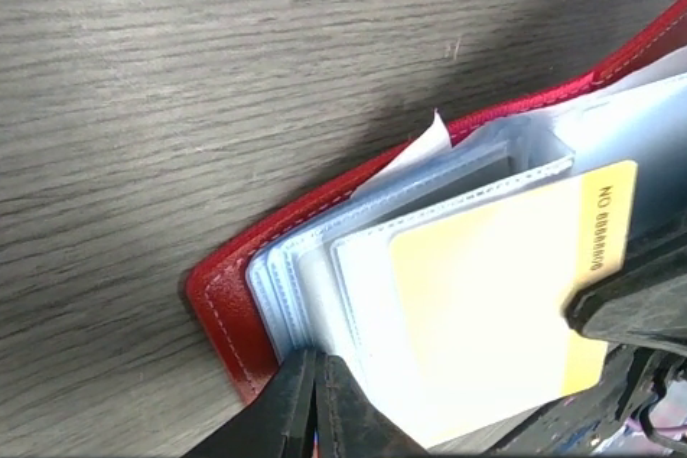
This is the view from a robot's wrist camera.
(1) The red cover at (x=221, y=301), relative to the gripper: left side or right side? Answer in a sentence.
Solution: Relative to the gripper, the red cover at (x=221, y=301) is on the left.
(2) Report the depth value at the red cover at (x=221, y=301). Answer in a sentence.
Solution: The distance from the camera to the red cover at (x=221, y=301) is 12.4 centimeters.
